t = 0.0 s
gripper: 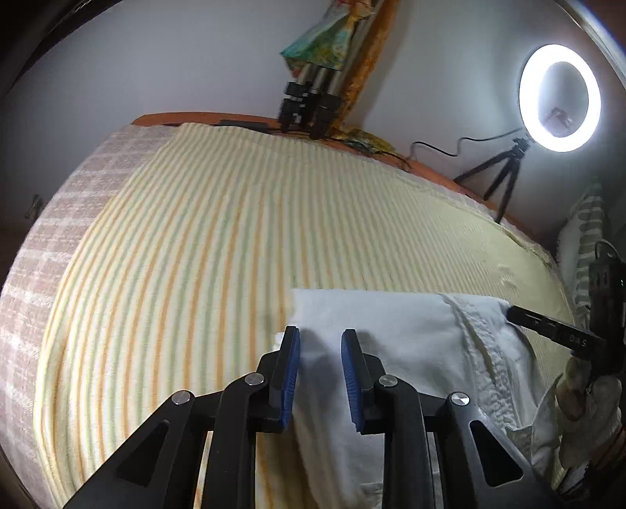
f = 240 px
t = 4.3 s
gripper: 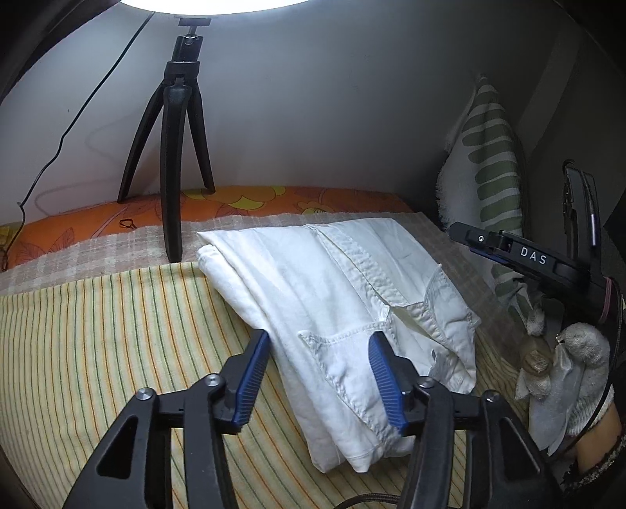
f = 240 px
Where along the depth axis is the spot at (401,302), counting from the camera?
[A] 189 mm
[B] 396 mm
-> [A] 189 mm
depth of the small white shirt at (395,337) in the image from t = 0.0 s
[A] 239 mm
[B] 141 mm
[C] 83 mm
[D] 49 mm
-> [B] 141 mm
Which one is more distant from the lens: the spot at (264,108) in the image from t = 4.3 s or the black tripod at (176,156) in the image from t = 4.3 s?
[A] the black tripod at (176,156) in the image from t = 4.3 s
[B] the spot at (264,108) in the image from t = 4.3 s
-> [B] the spot at (264,108) in the image from t = 4.3 s
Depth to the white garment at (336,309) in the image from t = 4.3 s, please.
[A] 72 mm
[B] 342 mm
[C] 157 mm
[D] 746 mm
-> [C] 157 mm
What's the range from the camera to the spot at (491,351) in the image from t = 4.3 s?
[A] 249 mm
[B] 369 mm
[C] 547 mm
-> [A] 249 mm
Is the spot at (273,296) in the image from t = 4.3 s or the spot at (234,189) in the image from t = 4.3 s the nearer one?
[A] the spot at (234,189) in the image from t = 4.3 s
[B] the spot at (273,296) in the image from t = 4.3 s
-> [B] the spot at (273,296) in the image from t = 4.3 s
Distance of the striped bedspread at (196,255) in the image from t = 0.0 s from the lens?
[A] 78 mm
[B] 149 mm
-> [B] 149 mm
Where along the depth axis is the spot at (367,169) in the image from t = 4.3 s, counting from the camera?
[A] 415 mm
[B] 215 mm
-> [A] 415 mm
